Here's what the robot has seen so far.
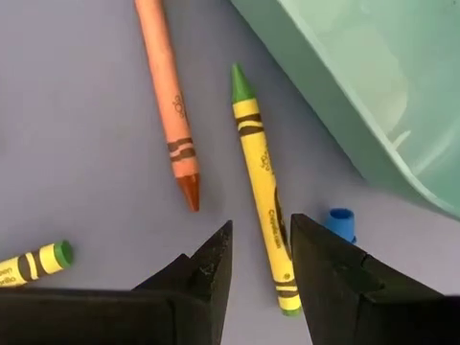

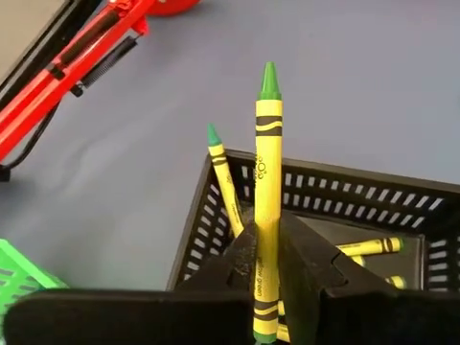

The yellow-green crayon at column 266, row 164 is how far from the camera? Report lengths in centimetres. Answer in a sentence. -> That's 10.0 centimetres.
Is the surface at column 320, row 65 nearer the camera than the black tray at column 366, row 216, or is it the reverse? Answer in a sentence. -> Pretty sure it's the black tray at column 366, row 216.
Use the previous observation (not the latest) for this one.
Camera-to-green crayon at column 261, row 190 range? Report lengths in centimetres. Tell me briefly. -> Approximately 10.8 centimetres.
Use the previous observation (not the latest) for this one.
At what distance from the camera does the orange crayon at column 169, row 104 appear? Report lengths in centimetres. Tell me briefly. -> Depth: 10.0 centimetres.
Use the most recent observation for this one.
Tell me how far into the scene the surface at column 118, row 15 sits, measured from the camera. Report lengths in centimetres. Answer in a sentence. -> The camera is 23.3 centimetres from the surface at column 118, row 15.
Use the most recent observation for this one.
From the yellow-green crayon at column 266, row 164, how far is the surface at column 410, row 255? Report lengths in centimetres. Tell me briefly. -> Just about 15.2 centimetres.
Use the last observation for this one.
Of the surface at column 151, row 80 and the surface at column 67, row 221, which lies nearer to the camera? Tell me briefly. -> Going with the surface at column 67, row 221.
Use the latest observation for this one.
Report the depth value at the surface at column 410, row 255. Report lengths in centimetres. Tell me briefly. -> About 19.7 centimetres from the camera.
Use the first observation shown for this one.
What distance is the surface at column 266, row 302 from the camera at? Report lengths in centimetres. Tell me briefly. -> Roughly 11.9 centimetres from the viewpoint.
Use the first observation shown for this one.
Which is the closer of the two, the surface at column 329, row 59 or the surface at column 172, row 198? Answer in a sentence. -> That would be the surface at column 329, row 59.
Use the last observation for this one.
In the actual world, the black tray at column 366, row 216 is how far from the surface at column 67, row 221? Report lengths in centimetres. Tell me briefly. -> Straight line: 22.2 centimetres.
